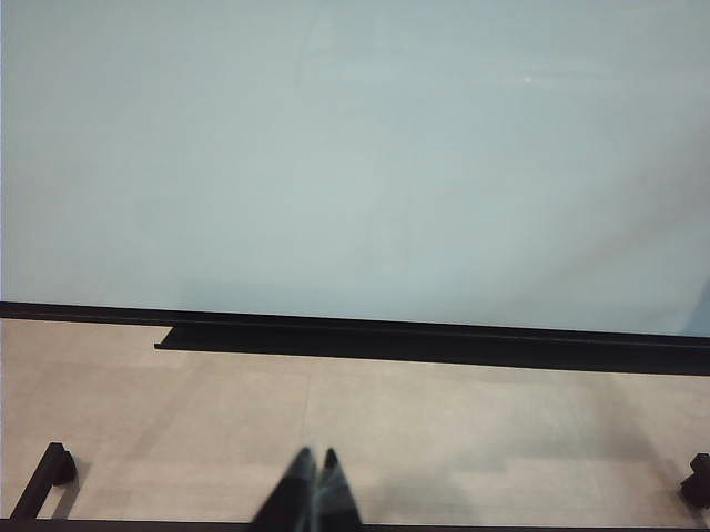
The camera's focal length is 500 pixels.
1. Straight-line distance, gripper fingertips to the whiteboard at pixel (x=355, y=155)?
Around 252 mm, I'd say.
